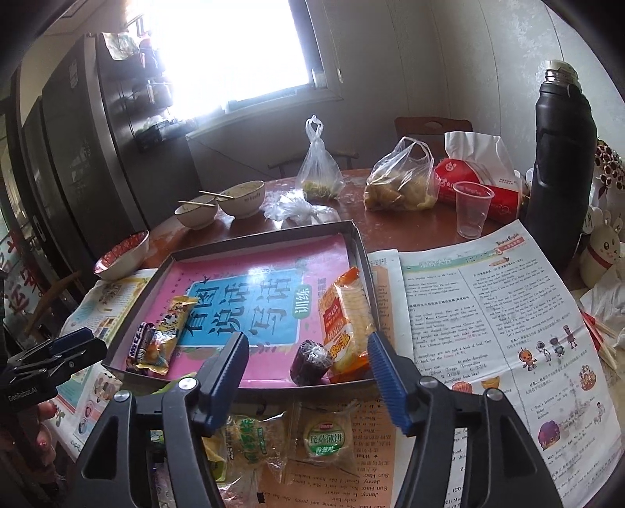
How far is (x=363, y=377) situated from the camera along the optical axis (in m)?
0.156

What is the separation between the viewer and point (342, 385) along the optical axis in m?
0.146

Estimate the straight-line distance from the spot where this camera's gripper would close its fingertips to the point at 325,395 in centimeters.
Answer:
5.7

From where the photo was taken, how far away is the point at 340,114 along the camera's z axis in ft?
3.534

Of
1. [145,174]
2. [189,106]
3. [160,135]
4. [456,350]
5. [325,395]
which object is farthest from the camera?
[189,106]

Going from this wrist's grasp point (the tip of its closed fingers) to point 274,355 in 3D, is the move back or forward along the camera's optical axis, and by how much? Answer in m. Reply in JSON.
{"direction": "forward", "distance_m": 0.081}

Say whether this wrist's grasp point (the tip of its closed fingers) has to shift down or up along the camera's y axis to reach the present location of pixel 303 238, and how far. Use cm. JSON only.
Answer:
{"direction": "up", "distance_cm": 8.6}

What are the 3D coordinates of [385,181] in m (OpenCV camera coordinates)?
(0.134, -0.163, 0.392)

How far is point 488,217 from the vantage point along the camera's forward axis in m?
0.324

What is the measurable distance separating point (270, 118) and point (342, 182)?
0.963 meters

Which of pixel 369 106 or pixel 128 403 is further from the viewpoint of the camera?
pixel 369 106

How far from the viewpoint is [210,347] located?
0.752ft

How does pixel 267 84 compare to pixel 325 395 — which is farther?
pixel 267 84

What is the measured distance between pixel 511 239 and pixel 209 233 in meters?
0.567

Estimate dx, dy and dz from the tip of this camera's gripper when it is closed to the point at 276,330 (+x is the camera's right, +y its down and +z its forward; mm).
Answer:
(-35, 20, 105)

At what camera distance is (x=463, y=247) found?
11.20 inches

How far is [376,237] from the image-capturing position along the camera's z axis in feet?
1.162

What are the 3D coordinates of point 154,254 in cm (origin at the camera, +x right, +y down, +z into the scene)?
(-36.9, -4.4, 48.0)

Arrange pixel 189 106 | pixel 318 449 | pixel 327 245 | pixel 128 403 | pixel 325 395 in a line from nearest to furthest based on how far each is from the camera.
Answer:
1. pixel 128 403
2. pixel 318 449
3. pixel 325 395
4. pixel 327 245
5. pixel 189 106

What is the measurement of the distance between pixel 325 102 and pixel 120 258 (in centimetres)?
118.5

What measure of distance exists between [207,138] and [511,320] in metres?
1.523

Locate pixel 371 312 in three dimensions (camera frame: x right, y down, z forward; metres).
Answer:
(0.050, 0.032, 0.191)

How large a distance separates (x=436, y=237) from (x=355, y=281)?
7.60 inches

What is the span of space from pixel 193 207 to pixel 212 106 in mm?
1031

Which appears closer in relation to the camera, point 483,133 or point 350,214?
point 350,214

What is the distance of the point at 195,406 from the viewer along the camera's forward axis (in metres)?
0.064

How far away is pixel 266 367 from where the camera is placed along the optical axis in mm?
201
